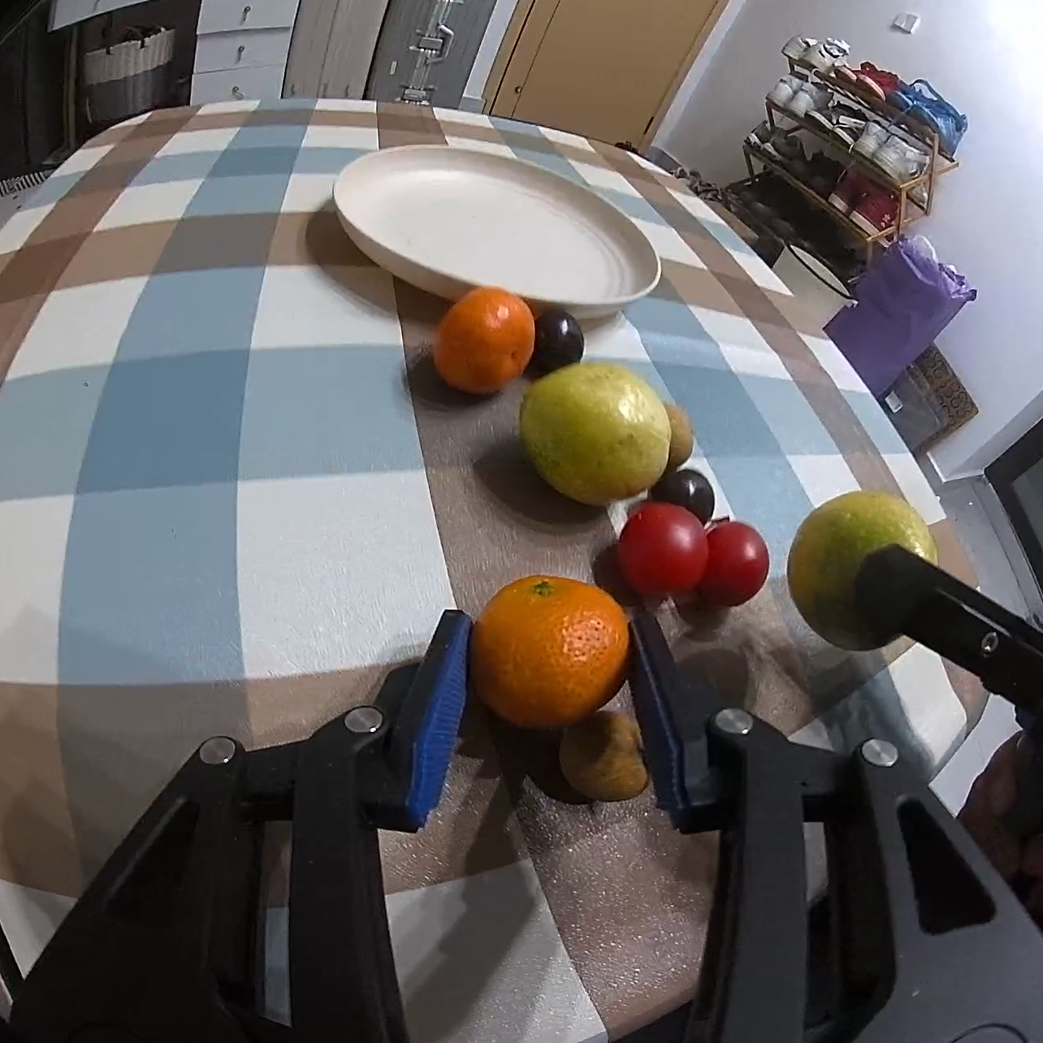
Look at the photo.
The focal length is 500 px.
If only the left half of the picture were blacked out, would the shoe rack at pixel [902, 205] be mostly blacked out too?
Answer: No.
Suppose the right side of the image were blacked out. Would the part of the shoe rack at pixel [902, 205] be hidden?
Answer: Yes.
